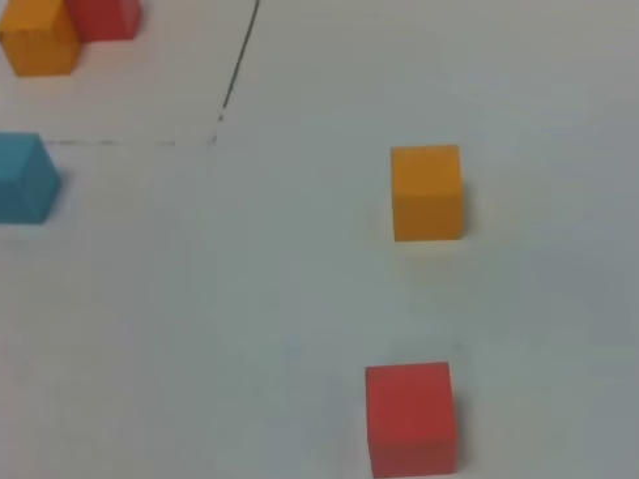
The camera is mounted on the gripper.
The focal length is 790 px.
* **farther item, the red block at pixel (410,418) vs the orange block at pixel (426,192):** the orange block
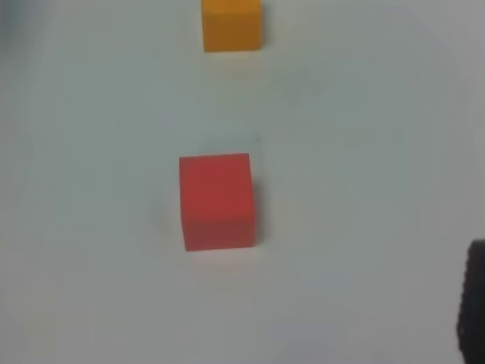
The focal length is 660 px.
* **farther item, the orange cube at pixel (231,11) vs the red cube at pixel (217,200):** the orange cube
